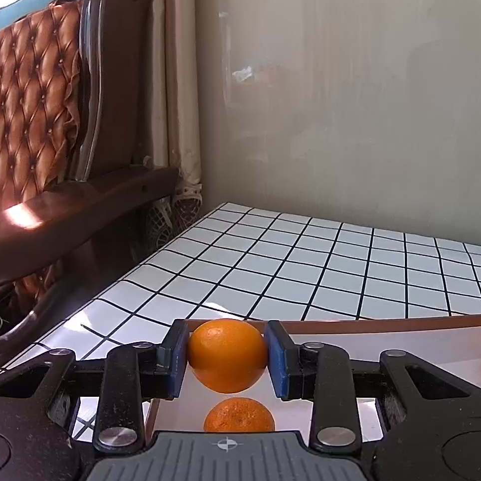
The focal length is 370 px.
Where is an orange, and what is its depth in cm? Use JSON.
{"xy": [226, 351], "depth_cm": 12.9}
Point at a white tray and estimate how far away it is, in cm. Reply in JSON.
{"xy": [453, 344], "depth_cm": 24.0}
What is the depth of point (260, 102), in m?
0.559
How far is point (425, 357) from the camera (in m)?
0.246
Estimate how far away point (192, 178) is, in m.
0.617
